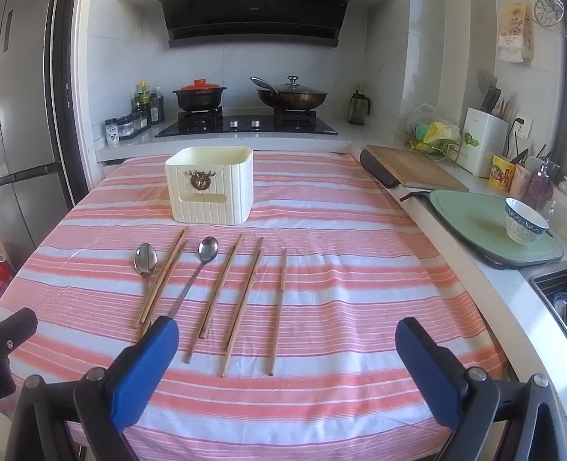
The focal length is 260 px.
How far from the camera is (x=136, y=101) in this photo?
1.102 m

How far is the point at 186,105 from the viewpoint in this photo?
40.43 inches

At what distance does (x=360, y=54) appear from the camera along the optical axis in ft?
3.962

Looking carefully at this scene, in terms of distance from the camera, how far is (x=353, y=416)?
0.216m

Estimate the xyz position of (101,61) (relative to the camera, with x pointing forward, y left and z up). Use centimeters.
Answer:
(73.5, 76.3, 71.8)

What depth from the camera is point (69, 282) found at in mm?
339

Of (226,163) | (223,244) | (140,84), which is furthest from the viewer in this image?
(140,84)

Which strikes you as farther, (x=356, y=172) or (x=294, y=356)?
(x=356, y=172)

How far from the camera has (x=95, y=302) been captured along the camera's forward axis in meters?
0.316

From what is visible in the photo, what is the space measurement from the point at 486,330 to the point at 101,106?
1.376 meters

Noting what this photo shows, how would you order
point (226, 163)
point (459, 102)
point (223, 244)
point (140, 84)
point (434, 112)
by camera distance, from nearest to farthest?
1. point (223, 244)
2. point (226, 163)
3. point (459, 102)
4. point (434, 112)
5. point (140, 84)

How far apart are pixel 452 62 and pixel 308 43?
77.2cm

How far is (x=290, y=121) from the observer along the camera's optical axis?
108.6cm

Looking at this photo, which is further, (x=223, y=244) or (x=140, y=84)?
(x=140, y=84)

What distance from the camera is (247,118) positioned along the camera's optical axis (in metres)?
1.209

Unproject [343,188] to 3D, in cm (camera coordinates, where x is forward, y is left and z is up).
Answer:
(67.4, -15.6, 11.0)

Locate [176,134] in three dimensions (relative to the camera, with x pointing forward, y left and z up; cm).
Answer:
(95.9, 43.3, 39.1)

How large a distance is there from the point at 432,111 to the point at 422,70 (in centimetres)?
18.3

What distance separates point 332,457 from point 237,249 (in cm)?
34.8

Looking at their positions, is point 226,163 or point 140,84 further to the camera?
point 140,84

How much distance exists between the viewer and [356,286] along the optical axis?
14.98 inches

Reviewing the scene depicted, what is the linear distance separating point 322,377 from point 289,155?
0.762 metres

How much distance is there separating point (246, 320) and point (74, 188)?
3.336ft
